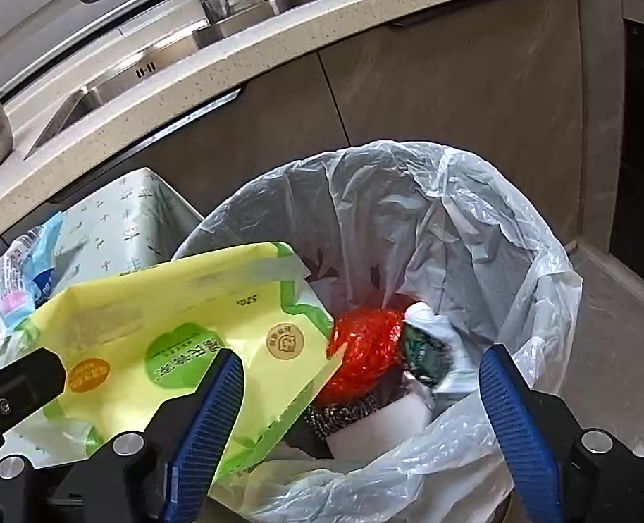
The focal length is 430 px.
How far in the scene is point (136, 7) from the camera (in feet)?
2.838

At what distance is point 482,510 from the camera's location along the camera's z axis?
0.208 m

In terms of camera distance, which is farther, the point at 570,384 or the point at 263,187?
the point at 570,384

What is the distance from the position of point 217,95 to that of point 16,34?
0.775 metres

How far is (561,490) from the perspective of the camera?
6.2 centimetres

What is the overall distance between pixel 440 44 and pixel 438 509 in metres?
0.586

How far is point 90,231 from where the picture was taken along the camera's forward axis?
1.332 ft

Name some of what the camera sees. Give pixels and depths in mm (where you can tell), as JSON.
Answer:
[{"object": "red foil wad", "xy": [366, 350], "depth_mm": 407}, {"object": "wrapper", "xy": [190, 329]}]

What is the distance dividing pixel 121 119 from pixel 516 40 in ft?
1.958

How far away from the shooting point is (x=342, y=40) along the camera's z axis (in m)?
0.512

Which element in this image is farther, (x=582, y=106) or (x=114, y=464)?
(x=582, y=106)

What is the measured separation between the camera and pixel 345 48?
521 millimetres

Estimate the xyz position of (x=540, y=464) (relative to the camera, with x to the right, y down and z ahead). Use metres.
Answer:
(0.041, 0.040, 0.071)

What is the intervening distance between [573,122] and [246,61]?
2.133 feet

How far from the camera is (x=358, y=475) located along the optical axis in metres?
0.173

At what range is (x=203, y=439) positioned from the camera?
0.292ft

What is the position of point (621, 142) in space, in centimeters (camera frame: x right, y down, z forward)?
(58.5, -23.3, 68.9)

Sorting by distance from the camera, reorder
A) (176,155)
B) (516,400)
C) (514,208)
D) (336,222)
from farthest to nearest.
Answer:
(176,155) > (336,222) > (514,208) > (516,400)
